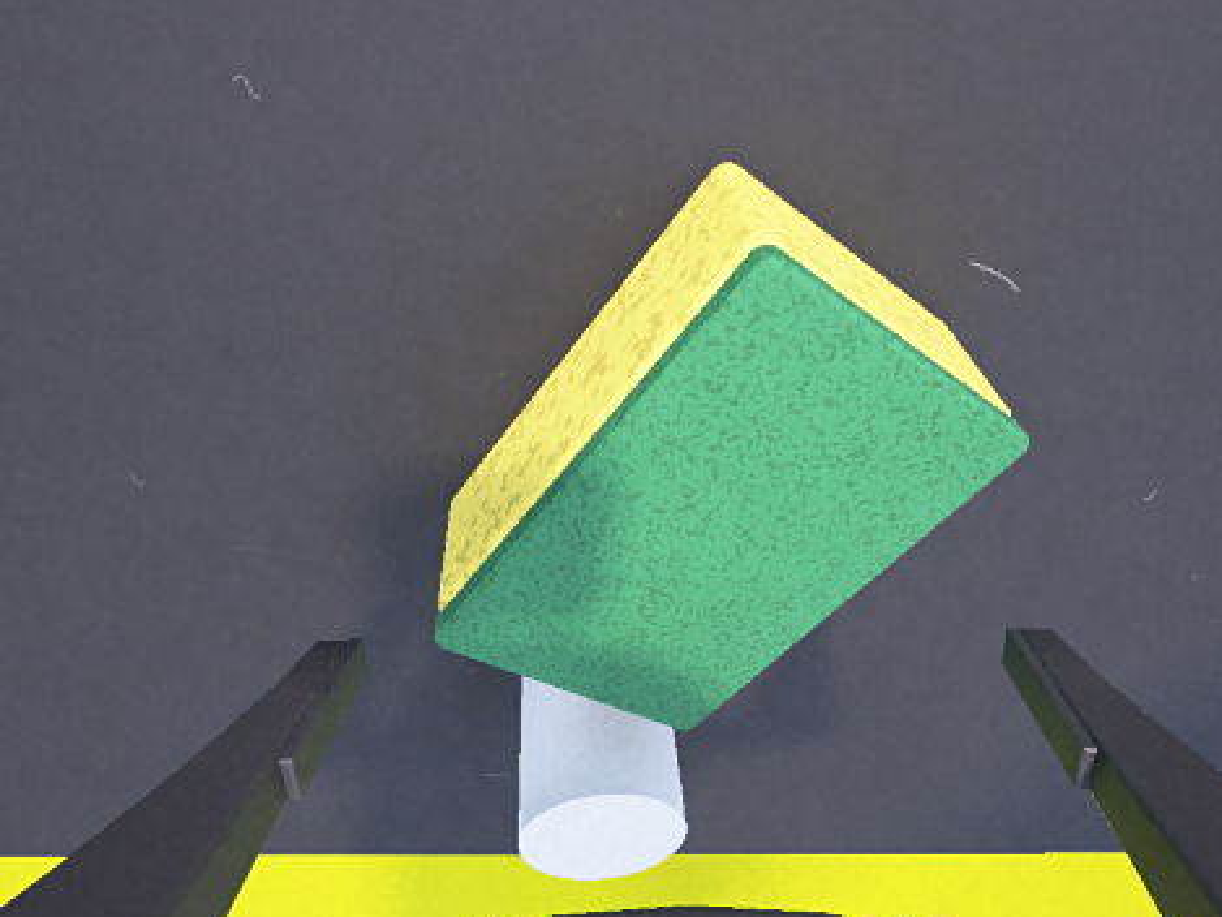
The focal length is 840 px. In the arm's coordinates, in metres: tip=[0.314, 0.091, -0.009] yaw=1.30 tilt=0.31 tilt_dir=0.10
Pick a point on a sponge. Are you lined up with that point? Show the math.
Sponge: pixel (715, 465)
Going straight down, the gripper lands at: (664, 538)
Gap right in the image ≈ 0.008 m
Gap up in the image ≈ 0.014 m
Image right, in the arm's axes = (cos(yaw), sin(yaw)) = (cos(1.30), sin(1.30)) = (0.267, 0.964)
Image up, in the arm's axes = (-sin(yaw), cos(yaw)) = (-0.964, 0.267)
Move = gap right × image right + gap up × image up = 0.008 × (0.267, 0.964) + 0.014 × (-0.964, 0.267) = (-0.011, 0.011) m
Goal = tip + move = (0.314, 0.091) + (-0.011, 0.011) = (0.303, 0.102) m
Length of the move = √((-0.011)² + 0.011²) = 0.016 m
Lined up (within 0.02 m)? 0.016 < 0.02, so yes
